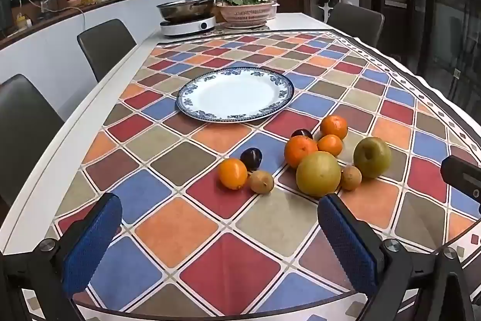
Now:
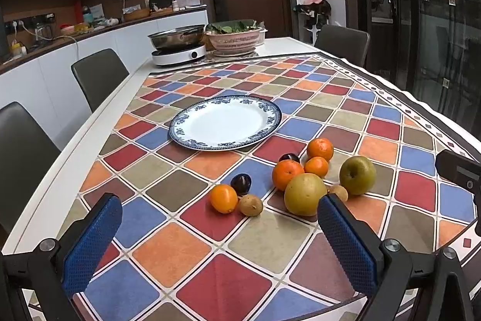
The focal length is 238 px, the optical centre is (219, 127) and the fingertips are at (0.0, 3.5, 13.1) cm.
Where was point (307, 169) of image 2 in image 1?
[320, 146]
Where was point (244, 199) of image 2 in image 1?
[254, 175]
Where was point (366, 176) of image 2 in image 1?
[381, 159]
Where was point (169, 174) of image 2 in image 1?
[176, 146]
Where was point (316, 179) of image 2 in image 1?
[330, 158]
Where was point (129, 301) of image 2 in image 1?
[130, 281]
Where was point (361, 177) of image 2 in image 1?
[376, 160]
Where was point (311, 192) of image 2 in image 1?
[325, 172]
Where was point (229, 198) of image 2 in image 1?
[238, 173]
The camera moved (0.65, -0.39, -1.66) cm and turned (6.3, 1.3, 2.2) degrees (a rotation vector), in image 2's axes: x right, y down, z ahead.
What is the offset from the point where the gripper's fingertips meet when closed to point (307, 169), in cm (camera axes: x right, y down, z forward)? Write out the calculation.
Match in image 1: (320, 146)
Lens distortion: small
Corrected for the turn = (320, 146) rotated by (-6.3, -1.3, -2.2) degrees = (316, 169)
Parallax in x = 316 - 307 = 9 px, too small to triangulate
Estimated depth ≈ 29.4 cm
Right of the camera ≈ 11.4 cm
Down from the camera ≈ 5.4 cm
Offset = (right, down, depth) - fingertips = (11.4, 5.4, 29.4) - (0.0, 3.5, 13.1) = (11.4, 1.9, 16.3) cm
Between the fingers? no
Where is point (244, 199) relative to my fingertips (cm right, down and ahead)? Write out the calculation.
Match in image 1: (254, 175)
Lens distortion: small
Corrected for the turn = (254, 175) rotated by (-6.3, -1.3, -2.2) degrees = (252, 201)
Parallax in x = 252 - 244 = 8 px, too small to triangulate
Estimated depth ≈ 26.2 cm
Right of the camera ≈ 2.8 cm
Down from the camera ≈ 8.1 cm
Offset = (right, down, depth) - fingertips = (2.8, 8.1, 26.2) - (0.0, 3.5, 13.1) = (2.8, 4.6, 13.1) cm
Between the fingers? no
